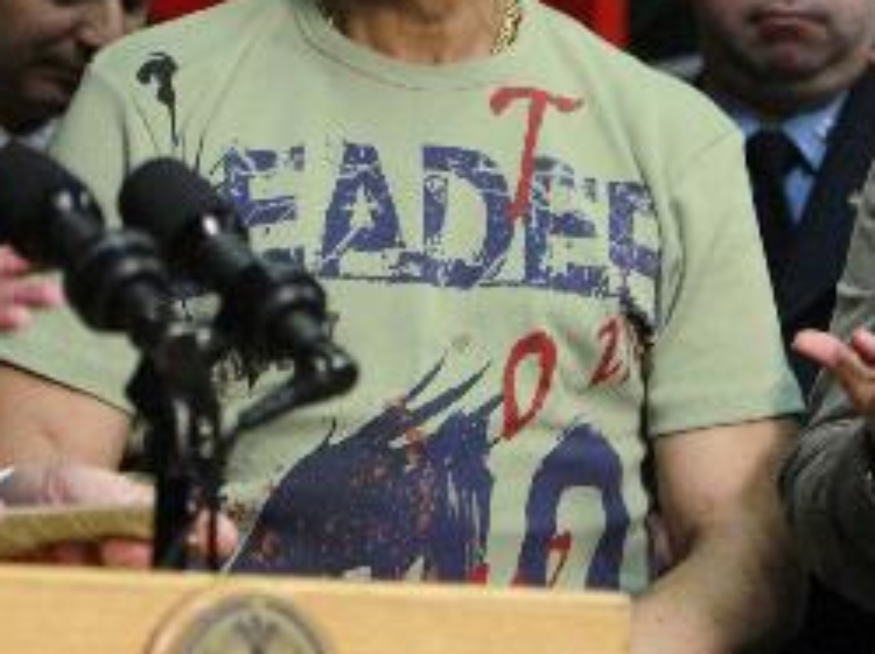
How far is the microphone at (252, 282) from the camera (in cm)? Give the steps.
Edge pixels: (142, 164), (339, 395)
Physical size across the line of sight: about 18.5 cm
Apparent size = sqrt((339 - 142)^2 + (395 - 164)^2) = 304 px
Focal length: about 4300 px
Distance from the camera = focal length * physical size / apparent size = 4300 * 18.5 / 304 = 261.7 cm
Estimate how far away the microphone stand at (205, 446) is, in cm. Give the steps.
Edge pixels: (332, 338), (158, 565)
Physical size across the line of sight: about 17.4 cm
Apparent size = sqrt((332 - 158)^2 + (565 - 338)^2) = 286 px
Distance from the camera = focal length * physical size / apparent size = 4300 * 17.4 / 286 = 261.6 cm
